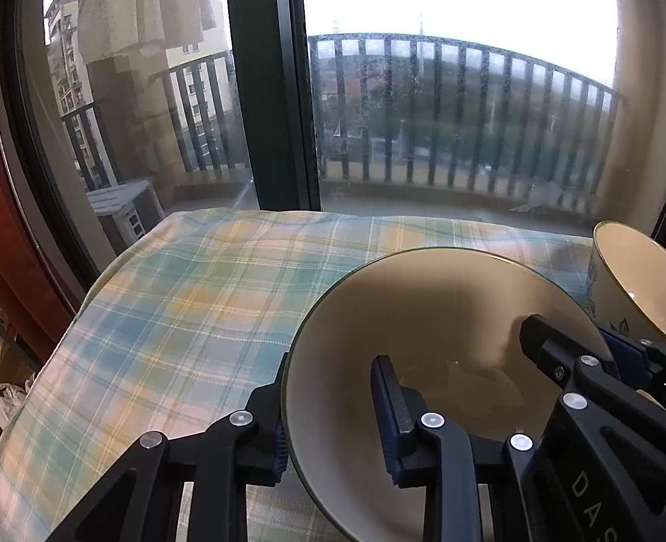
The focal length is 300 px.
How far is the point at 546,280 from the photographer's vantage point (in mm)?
110

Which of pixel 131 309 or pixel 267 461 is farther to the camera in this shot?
pixel 131 309

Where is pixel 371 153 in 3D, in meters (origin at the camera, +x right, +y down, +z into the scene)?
(0.059, -0.181, 0.438)

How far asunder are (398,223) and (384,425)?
0.711ft

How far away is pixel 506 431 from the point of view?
11.1 centimetres

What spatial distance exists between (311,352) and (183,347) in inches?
4.91

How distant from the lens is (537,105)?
31.1 cm

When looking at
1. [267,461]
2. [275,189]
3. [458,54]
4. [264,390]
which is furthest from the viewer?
[275,189]

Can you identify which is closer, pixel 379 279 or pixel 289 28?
pixel 379 279

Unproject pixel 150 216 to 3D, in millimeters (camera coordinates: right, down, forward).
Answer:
(-836, -255, 1191)

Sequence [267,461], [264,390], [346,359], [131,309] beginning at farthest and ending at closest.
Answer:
[131,309]
[346,359]
[264,390]
[267,461]

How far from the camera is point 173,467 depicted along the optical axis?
5.8 centimetres

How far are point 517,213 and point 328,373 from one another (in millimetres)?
473

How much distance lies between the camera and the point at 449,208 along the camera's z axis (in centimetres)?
46.8

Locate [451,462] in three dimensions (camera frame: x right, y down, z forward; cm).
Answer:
(2.8, 4.4, 5.6)

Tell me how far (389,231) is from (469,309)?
0.147 metres

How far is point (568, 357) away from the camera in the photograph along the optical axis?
0.082 m

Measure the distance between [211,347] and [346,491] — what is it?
0.463ft

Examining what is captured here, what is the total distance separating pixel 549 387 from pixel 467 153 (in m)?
0.391

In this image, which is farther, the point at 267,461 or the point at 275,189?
the point at 275,189

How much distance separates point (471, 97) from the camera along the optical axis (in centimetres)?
33.9

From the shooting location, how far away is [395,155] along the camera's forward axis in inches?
16.99

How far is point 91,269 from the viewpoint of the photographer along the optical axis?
0.787 meters
